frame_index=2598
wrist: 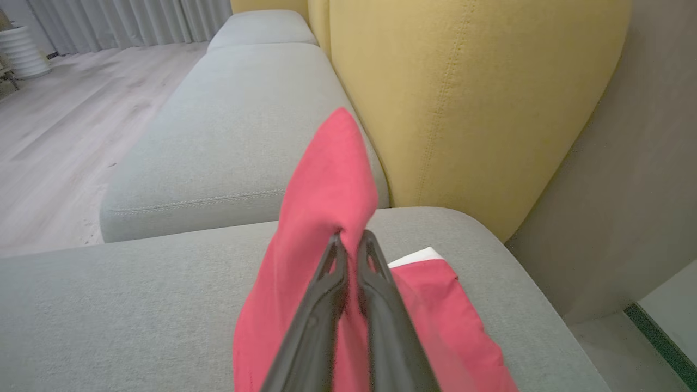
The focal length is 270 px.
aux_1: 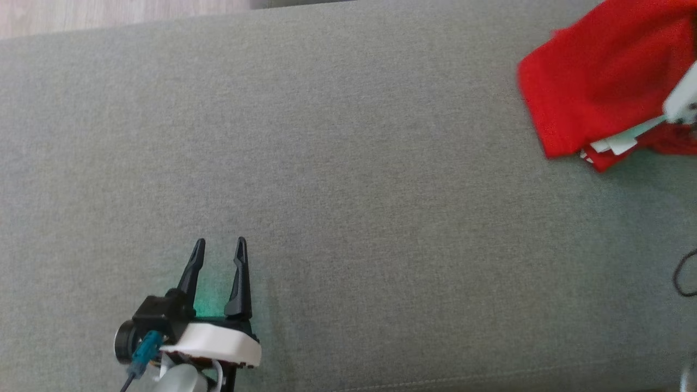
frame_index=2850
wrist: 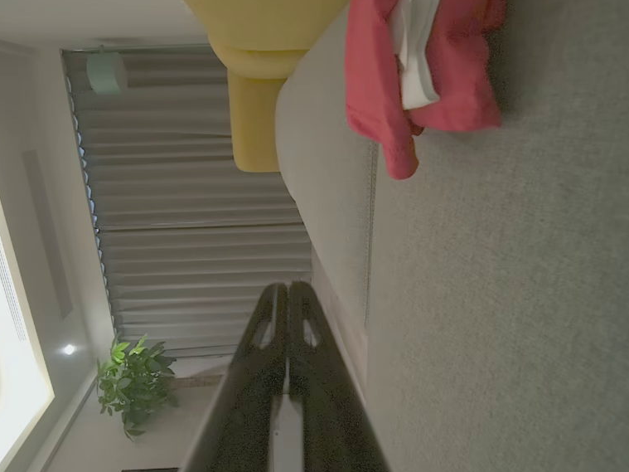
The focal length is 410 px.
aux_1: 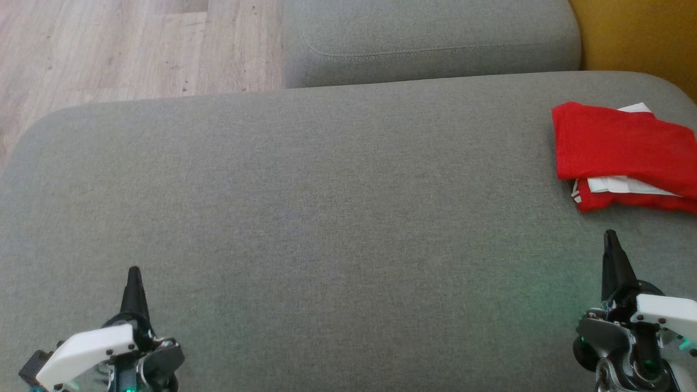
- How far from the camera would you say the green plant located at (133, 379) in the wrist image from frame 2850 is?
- 123.7 in
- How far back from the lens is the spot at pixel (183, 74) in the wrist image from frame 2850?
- 134.0 in
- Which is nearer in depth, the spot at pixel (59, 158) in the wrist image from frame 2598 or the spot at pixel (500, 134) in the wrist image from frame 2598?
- the spot at pixel (500, 134) in the wrist image from frame 2598
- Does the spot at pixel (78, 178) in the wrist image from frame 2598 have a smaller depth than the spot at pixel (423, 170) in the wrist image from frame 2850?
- no
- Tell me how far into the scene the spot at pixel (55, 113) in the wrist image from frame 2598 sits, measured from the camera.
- 61.3 in
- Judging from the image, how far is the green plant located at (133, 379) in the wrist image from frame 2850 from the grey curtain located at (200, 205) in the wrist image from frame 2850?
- 63.7 in
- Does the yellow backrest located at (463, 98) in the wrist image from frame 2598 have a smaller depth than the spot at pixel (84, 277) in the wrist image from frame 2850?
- yes
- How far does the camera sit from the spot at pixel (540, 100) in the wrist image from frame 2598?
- 15.0 in
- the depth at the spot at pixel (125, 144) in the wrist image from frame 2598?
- 49.8 in
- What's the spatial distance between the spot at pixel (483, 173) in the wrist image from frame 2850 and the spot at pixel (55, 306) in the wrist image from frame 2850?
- 158.7 in
